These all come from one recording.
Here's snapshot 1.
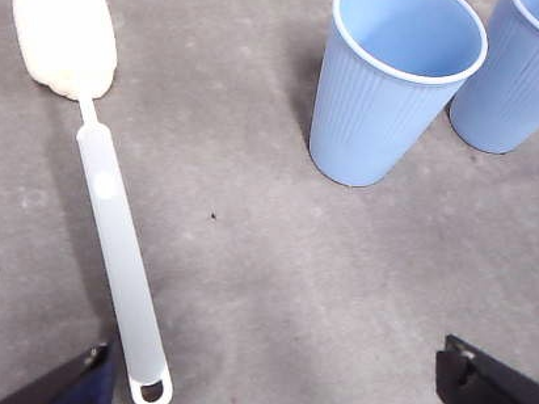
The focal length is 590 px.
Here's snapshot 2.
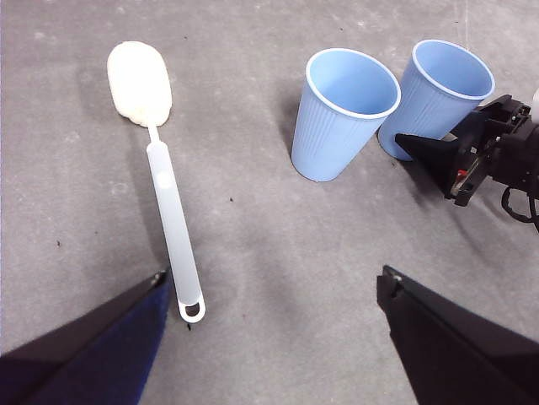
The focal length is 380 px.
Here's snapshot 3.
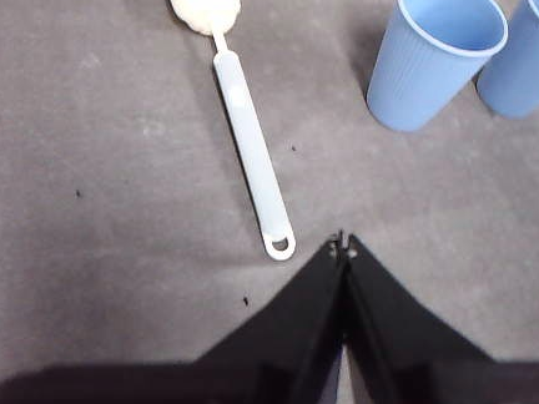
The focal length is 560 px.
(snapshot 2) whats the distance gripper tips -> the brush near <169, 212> 7.9 in
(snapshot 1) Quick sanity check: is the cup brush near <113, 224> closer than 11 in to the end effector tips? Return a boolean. True
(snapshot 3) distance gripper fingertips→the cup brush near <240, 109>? 10.7 in
